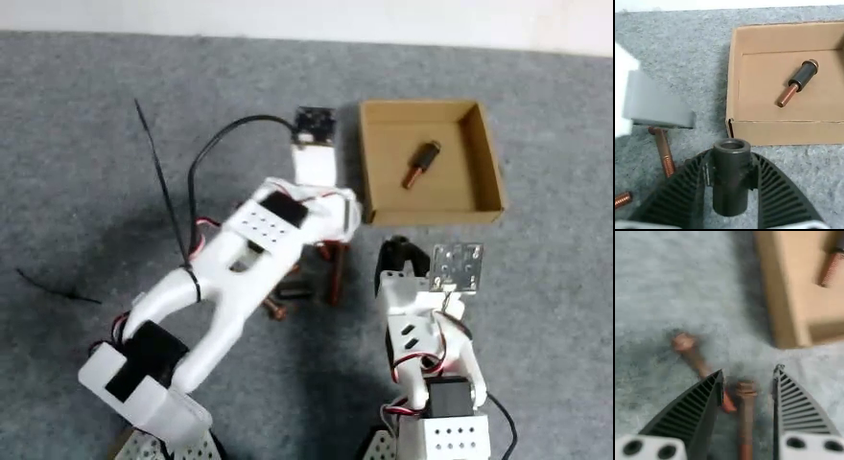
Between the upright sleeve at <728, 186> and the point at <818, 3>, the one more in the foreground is the upright sleeve at <728, 186>.
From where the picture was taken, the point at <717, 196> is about 11.9 cm away.
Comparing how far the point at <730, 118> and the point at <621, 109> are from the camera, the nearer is the point at <621, 109>.
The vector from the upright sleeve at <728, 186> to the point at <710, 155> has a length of 1.7 cm.
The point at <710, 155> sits 11.5 cm from the camera.
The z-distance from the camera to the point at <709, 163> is 11.1 cm.
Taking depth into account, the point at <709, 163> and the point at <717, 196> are 2.0 cm apart.
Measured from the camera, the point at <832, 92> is 25.5 cm away.
